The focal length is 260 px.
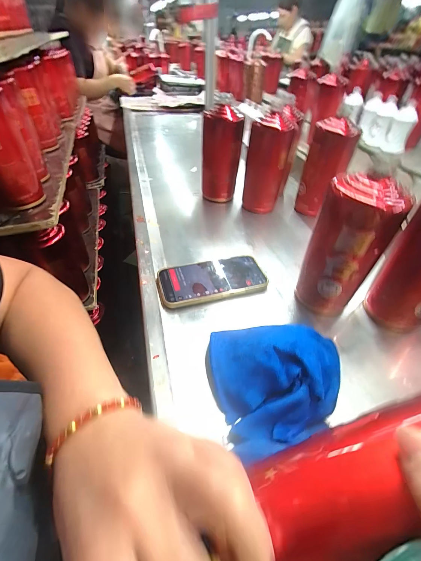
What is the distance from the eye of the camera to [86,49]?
1.10 m

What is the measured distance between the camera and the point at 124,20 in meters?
1.50

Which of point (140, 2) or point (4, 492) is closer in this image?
point (4, 492)

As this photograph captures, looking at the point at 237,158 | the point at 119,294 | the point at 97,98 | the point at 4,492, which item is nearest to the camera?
the point at 4,492

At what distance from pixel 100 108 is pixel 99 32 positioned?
0.872 feet

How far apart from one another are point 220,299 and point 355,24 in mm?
1414

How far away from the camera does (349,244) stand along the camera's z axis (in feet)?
0.92

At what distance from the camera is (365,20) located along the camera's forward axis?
1073mm

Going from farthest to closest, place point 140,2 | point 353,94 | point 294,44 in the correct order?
point 294,44 → point 140,2 → point 353,94

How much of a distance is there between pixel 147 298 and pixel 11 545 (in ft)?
0.88

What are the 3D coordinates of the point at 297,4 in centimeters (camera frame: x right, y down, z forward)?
(44.6, -141.7, 135.4)

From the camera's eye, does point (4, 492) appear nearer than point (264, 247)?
Yes

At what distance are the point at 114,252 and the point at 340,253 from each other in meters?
1.00

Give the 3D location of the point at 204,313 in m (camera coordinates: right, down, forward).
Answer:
(-0.008, 0.046, 0.363)

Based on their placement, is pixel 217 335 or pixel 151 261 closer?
pixel 217 335

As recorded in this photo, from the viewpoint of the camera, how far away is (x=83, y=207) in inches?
29.80

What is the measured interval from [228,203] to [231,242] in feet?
0.49

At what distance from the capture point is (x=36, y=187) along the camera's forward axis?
1.444 feet

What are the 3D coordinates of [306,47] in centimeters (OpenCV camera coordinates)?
(60.5, -146.7, 165.8)

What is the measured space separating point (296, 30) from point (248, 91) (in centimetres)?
98.4

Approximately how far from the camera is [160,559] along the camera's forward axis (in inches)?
4.02

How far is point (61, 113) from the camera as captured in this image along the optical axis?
2.486ft

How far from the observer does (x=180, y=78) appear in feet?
4.65
